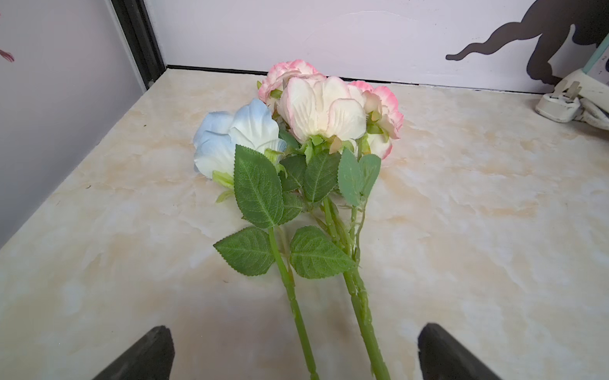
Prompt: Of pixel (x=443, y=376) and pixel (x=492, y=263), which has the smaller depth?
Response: pixel (x=443, y=376)

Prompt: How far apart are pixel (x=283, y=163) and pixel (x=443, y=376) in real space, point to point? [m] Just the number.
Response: 0.172

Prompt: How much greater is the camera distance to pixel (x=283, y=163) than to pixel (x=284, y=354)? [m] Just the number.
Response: 0.070

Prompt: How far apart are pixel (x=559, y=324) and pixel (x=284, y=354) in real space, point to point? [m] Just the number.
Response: 0.183

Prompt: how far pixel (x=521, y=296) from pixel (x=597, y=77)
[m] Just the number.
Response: 0.310

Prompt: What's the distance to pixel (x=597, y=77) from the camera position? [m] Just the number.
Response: 0.327

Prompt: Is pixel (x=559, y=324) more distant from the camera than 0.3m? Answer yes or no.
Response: no

